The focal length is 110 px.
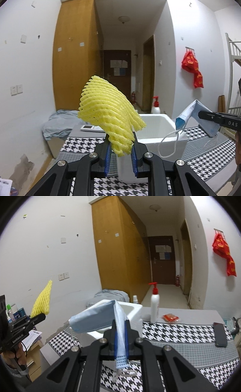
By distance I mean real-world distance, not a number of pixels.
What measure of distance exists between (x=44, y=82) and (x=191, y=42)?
2343mm

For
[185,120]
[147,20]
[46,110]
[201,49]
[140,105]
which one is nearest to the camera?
[185,120]

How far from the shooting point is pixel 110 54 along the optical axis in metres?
3.760

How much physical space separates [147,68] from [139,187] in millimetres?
2931

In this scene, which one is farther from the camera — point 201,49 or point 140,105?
point 140,105

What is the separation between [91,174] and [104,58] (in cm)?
408.0

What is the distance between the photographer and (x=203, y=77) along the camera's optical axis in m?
1.431

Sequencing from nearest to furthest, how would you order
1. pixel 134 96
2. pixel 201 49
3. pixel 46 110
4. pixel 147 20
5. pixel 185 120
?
pixel 185 120 → pixel 46 110 → pixel 201 49 → pixel 147 20 → pixel 134 96

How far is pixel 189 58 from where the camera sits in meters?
1.265

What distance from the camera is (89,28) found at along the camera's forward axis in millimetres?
1254

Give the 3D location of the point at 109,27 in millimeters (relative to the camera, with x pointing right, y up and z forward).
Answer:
(-333, 2182, 2682)

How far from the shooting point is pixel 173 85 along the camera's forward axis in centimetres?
147.9

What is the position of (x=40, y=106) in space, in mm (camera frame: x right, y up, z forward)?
(-1006, -75, 1032)

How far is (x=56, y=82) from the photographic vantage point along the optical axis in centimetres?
137.6

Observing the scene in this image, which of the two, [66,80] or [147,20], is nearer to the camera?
[66,80]

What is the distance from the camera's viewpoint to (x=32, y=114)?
86.2 cm

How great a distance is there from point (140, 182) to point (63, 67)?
159.5 cm

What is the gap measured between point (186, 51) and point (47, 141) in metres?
2.380

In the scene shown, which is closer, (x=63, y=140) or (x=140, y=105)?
(x=63, y=140)

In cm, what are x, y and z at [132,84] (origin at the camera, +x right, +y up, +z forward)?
(44.9, 52.3, 405.6)

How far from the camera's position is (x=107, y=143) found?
0.085 metres

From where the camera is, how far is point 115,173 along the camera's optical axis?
27.8 cm

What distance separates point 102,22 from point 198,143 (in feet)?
10.312
